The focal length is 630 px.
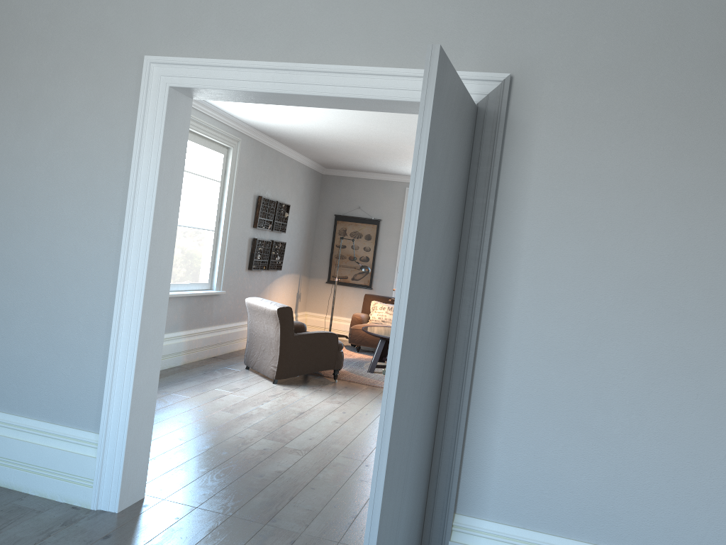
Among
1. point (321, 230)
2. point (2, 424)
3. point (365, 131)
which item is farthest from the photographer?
point (321, 230)

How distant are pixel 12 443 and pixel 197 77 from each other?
204 centimetres

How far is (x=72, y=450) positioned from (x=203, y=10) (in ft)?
7.27

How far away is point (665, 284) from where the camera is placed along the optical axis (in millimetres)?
2463

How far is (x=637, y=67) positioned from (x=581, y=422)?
1.43 meters

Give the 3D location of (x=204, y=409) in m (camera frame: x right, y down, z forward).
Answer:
(-1.28, 1.13, 5.07)

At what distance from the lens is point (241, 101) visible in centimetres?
313

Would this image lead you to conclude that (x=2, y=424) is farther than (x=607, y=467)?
Yes

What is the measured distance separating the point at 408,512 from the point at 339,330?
790 centimetres

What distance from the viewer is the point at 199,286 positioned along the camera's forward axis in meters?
6.98

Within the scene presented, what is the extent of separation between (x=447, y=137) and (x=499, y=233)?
0.59 m

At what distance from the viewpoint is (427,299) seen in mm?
2237

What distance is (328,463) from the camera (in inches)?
163

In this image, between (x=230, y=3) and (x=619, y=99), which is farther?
(x=230, y=3)

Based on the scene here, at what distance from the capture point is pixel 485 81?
2619 millimetres

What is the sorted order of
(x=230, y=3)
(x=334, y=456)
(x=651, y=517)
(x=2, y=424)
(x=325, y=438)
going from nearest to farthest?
(x=651, y=517), (x=230, y=3), (x=2, y=424), (x=334, y=456), (x=325, y=438)

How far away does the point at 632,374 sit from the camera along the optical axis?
2.49 metres

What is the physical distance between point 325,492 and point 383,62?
2381mm

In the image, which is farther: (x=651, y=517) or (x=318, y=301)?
(x=318, y=301)

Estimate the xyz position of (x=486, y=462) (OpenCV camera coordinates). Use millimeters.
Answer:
(516, 808, 2623)

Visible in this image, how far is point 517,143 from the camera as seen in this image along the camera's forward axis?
8.57 feet

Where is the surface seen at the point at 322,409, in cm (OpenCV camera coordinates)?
(-35, 124, 555)

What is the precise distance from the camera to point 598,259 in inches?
99.4
